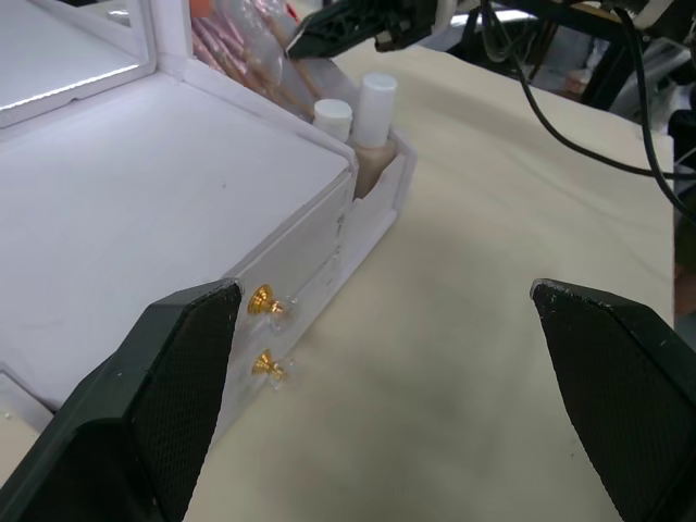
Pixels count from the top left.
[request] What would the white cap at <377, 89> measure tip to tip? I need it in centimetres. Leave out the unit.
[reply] 4.7
